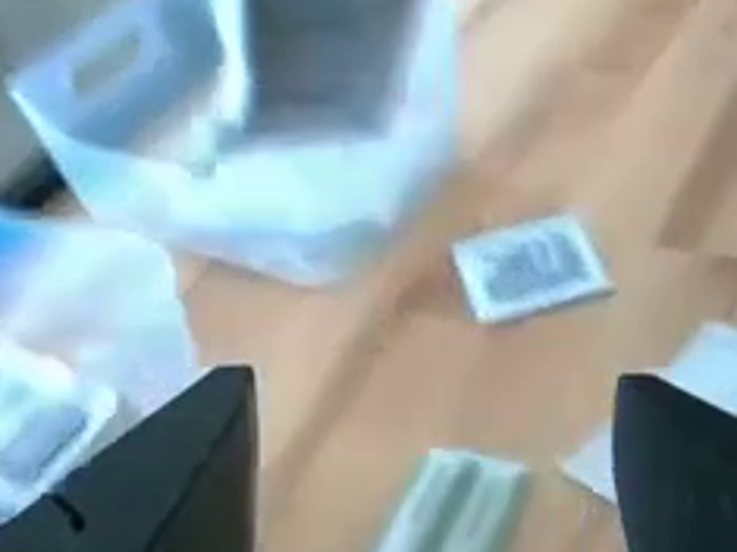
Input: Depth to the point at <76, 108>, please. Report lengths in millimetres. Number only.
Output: 521
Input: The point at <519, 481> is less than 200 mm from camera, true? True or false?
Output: False
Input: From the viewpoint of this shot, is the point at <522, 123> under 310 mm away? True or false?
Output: False
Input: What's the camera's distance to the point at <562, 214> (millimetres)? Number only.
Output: 453
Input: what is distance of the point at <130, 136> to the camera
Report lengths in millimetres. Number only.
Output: 561
